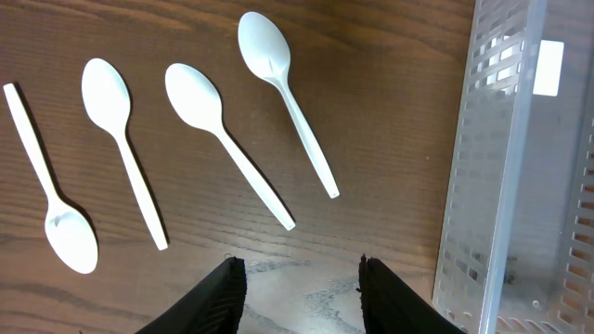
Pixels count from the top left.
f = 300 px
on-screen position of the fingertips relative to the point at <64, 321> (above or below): Above.
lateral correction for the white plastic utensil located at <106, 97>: Left.
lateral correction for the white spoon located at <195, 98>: Left.
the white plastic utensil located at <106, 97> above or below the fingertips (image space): Above.
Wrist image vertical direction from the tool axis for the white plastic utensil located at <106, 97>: Up.
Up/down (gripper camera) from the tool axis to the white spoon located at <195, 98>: Up.
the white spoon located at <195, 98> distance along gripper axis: 17.7 centimetres.
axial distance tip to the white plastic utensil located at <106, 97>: 17.6 centimetres.
